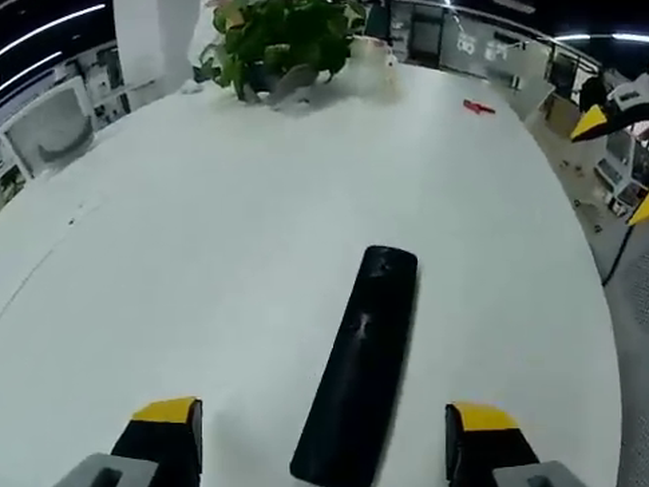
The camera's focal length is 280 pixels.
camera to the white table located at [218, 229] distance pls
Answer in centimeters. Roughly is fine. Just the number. 23
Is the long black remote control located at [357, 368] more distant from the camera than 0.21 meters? no
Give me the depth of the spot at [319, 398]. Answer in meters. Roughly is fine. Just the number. 0.12
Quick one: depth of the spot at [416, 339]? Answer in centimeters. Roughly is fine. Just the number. 16
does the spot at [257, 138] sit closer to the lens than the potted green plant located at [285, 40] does yes
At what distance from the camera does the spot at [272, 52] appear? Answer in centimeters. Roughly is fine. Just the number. 46
